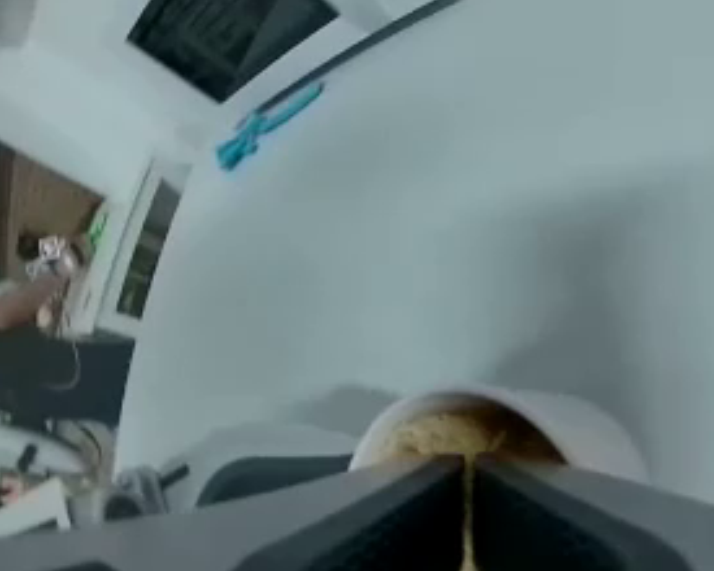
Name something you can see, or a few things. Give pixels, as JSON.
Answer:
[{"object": "cup", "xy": [575, 432]}]

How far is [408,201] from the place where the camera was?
11.26 inches

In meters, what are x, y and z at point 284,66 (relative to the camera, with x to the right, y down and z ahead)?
(-0.104, -0.278, 0.471)

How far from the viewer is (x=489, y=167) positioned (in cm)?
24.0

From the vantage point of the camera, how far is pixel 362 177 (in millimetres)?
339

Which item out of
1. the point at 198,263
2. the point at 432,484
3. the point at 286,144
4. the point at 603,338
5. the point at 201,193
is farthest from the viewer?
the point at 201,193

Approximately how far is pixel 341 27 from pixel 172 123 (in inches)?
47.77

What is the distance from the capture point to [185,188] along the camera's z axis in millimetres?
745

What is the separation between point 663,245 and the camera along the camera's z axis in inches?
5.79

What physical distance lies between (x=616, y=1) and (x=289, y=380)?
39.1cm

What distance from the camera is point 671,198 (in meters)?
0.15

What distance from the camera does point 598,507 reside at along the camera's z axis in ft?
0.20

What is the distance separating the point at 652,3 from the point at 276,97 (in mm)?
495

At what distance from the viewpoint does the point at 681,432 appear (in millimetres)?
121

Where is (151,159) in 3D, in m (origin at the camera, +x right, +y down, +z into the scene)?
(-0.705, -0.407, 1.275)

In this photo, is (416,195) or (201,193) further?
(201,193)

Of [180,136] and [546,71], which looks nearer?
[546,71]

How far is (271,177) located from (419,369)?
335 mm
